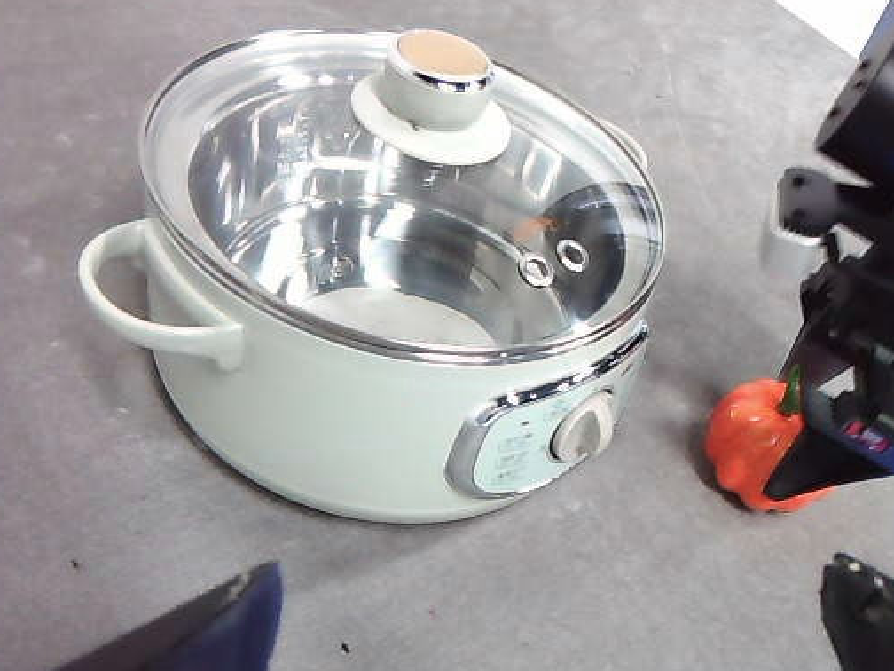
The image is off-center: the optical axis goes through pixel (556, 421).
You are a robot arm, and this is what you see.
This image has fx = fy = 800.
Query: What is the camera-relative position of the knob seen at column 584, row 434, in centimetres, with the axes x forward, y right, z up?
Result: (37.5, 1.3, -0.6)
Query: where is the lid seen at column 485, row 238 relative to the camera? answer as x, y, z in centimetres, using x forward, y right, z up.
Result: (47.9, -4.2, 10.9)
